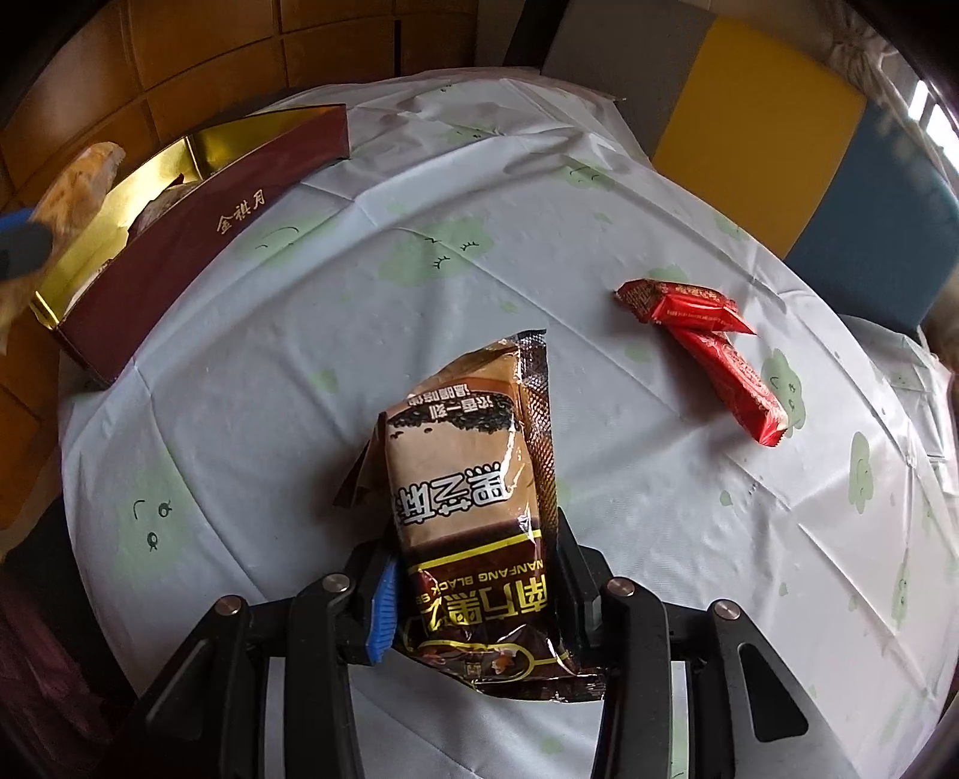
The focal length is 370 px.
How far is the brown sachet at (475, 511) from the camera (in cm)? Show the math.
Real size ≈ 4.4 cm
Edges: (394, 520), (556, 504)
Apparent size = √((556 - 394)² + (520 - 504)²) = 163 px
Depth = focal length · real size / apparent size = 370 · 4.4 / 163 = 10.0 cm
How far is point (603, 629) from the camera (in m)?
0.069
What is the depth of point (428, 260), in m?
0.176
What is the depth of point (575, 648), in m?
0.068
